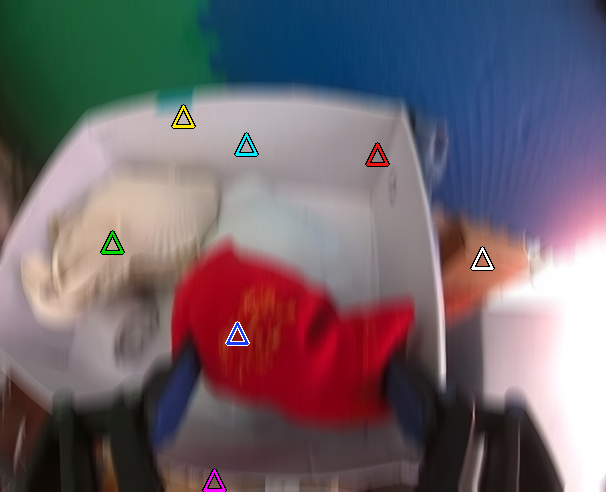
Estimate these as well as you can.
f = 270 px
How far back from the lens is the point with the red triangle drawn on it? approx. 206 millimeters
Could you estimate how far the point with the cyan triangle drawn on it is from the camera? approx. 212 millimeters
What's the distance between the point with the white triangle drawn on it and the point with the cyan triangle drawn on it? approx. 595 millimeters
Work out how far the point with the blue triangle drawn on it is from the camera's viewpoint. approx. 100 millimeters
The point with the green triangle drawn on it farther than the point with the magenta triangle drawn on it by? approx. 74 millimeters
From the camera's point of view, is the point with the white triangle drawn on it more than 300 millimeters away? yes
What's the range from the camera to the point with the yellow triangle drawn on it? approx. 187 millimeters
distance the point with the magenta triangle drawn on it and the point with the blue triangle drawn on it approx. 60 millimeters
